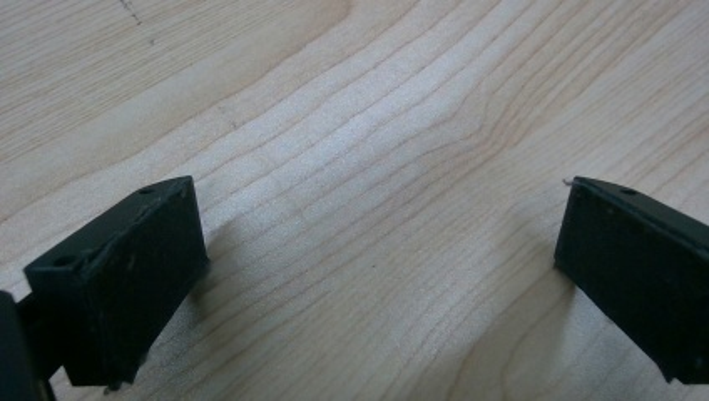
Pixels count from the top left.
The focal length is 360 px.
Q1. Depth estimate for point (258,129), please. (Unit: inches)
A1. 5.1

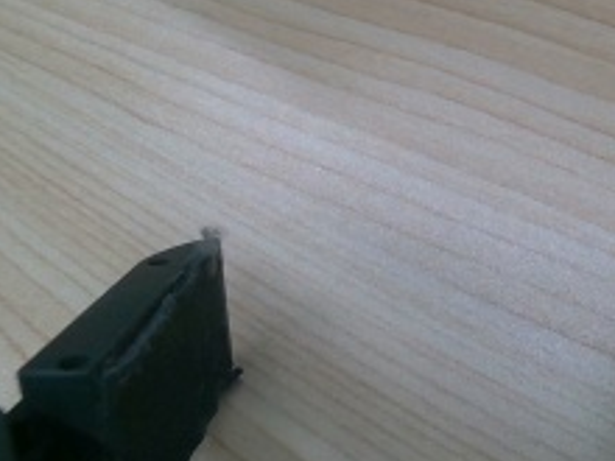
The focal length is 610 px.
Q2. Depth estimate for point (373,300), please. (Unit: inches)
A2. 4.7

